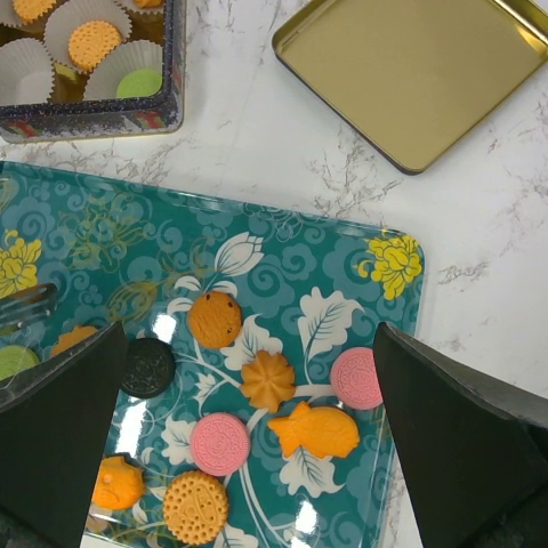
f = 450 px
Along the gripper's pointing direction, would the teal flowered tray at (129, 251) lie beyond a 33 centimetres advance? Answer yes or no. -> No.
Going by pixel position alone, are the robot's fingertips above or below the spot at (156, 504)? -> Above.
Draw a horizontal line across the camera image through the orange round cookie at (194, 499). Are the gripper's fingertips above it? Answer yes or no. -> Yes.
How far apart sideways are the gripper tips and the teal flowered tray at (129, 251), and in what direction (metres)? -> 0.098 metres left.
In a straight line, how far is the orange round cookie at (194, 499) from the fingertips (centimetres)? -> 22.1 centimetres.
